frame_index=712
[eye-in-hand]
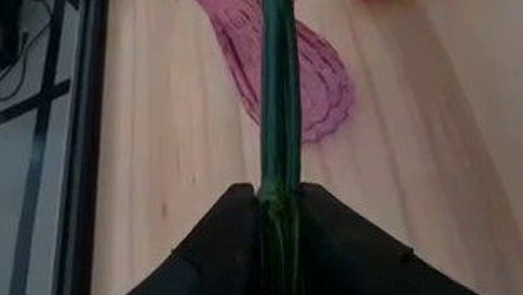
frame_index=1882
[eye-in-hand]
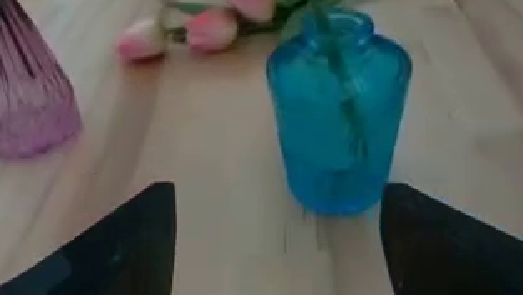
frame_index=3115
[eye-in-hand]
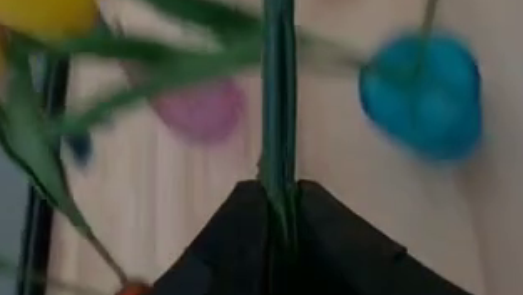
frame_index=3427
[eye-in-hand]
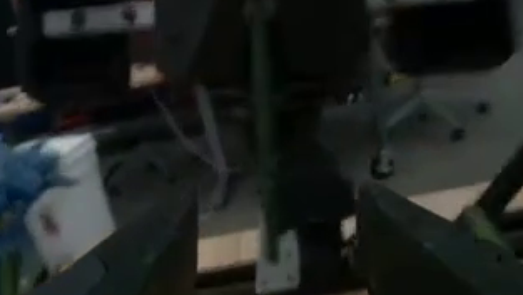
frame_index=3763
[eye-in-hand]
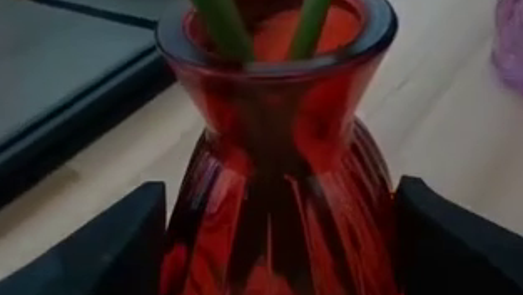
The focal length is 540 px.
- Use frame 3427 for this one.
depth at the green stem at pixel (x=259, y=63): 19 cm.
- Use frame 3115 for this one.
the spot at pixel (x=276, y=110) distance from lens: 11 cm.
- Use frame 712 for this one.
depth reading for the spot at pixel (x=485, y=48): 32 cm.
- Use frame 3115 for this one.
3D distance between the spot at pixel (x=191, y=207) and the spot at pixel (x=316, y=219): 39 cm.
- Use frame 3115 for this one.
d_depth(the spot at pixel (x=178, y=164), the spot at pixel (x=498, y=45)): 11 cm.
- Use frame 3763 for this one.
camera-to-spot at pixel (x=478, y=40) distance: 27 cm.
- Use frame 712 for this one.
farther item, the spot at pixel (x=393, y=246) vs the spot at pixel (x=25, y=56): The spot at pixel (x=25, y=56).
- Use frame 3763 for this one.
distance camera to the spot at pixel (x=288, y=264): 9 cm.
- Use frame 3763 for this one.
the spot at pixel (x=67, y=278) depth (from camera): 7 cm.
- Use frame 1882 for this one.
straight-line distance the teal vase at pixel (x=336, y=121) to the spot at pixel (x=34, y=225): 18 cm.
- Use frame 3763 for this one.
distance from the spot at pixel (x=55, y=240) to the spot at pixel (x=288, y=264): 15 cm.
